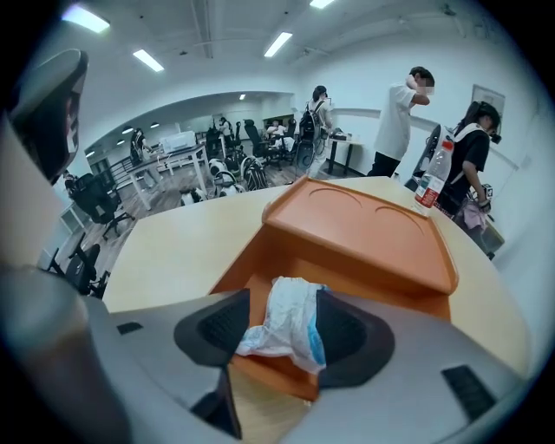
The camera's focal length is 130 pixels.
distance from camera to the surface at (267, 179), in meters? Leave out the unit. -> 2.445
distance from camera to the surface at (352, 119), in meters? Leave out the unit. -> 2.328
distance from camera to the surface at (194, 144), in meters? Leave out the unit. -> 1.726
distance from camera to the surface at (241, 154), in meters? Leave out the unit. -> 2.684
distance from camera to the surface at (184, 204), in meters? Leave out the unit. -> 1.165
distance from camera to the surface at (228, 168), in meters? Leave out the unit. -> 2.383
